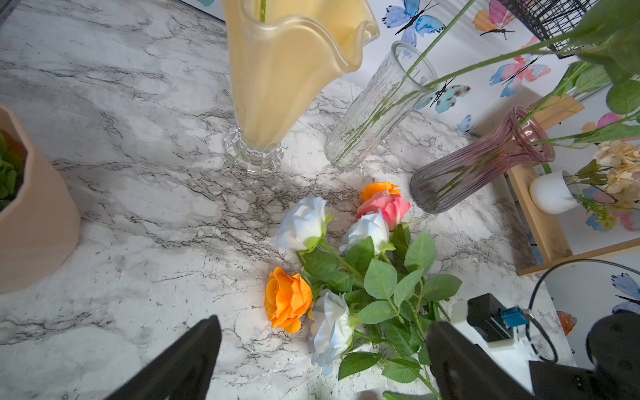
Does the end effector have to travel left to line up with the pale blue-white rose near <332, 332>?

no

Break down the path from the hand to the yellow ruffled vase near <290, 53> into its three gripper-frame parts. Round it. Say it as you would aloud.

one inch left / four inches up / five inches forward

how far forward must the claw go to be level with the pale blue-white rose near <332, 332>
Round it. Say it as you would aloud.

four inches

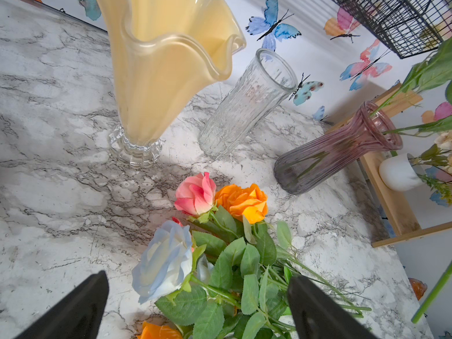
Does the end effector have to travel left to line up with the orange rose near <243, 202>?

no

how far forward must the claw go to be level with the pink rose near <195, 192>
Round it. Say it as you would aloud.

six inches

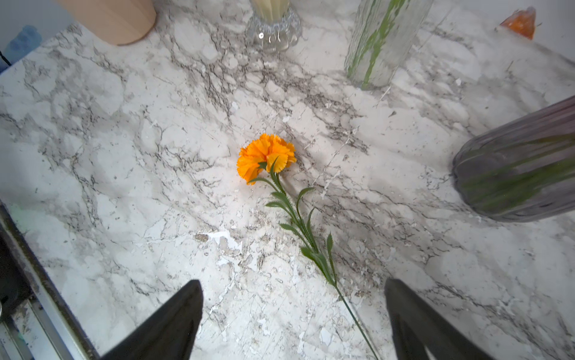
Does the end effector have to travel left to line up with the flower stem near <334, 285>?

no

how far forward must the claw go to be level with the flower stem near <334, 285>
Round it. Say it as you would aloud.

three inches

